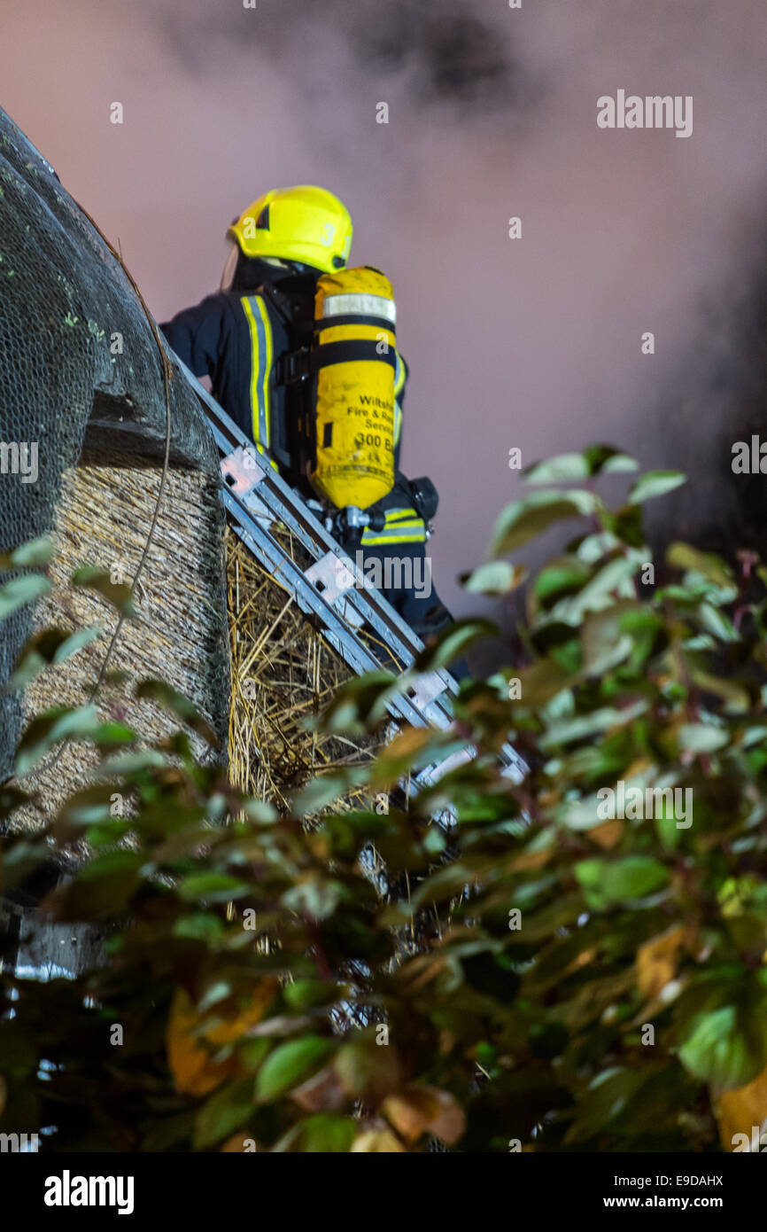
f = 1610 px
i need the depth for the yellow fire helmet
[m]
approx. 4.14 m

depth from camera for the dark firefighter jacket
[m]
approx. 3.81 m

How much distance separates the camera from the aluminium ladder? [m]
approx. 3.36 m

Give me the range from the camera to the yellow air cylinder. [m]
approx. 3.57 m

